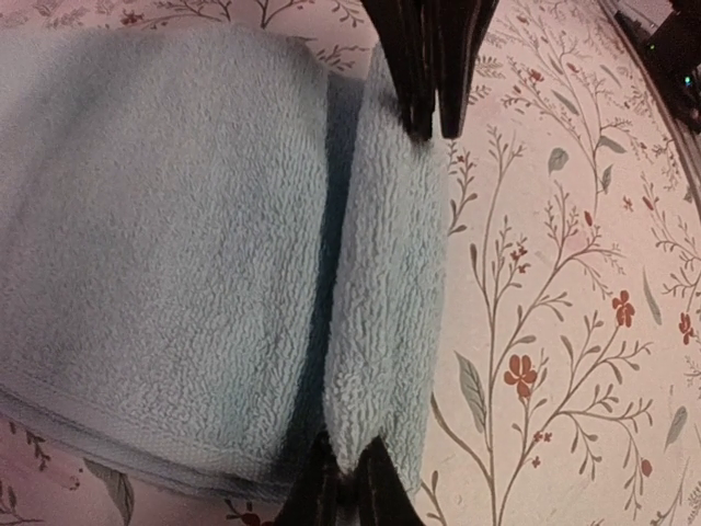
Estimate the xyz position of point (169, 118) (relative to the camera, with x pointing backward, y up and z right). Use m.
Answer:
(-0.117, 0.050, -0.064)

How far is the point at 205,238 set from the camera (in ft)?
0.34

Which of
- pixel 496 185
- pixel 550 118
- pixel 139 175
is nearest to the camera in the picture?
pixel 139 175

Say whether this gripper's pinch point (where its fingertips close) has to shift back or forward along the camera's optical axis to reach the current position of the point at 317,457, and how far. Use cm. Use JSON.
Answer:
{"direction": "back", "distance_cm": 1.7}

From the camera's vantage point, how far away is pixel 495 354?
12.4 cm

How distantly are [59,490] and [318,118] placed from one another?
157mm

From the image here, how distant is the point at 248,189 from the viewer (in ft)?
0.37

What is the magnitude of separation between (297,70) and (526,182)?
11.3 cm

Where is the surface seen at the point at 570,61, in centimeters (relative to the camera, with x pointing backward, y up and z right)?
(-22.5, 15.0, 17.1)

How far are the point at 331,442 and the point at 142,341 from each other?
5.6 cm

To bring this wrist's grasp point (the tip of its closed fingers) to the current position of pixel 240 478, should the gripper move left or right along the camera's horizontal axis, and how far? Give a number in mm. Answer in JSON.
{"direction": "left", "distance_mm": 29}

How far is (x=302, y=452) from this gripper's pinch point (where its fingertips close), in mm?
13

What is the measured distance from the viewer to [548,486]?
107 mm

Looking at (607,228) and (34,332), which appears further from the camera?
(607,228)

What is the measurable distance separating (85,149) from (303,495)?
130 mm

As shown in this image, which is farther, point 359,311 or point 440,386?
point 440,386

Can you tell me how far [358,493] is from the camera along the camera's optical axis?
0.07 meters

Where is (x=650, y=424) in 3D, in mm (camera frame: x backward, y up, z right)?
(-123, -78, 142)

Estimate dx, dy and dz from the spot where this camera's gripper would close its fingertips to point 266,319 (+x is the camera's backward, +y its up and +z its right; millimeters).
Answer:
(-5, 35, -22)

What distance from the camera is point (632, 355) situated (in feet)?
0.44

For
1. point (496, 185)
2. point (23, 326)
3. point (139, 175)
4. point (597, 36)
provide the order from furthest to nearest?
1. point (597, 36)
2. point (496, 185)
3. point (139, 175)
4. point (23, 326)

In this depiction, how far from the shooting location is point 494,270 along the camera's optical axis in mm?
137

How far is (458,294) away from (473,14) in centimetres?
9.2

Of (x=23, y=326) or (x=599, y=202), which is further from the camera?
(x=599, y=202)

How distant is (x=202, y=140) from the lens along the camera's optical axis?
116mm

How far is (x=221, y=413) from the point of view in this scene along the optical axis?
87mm
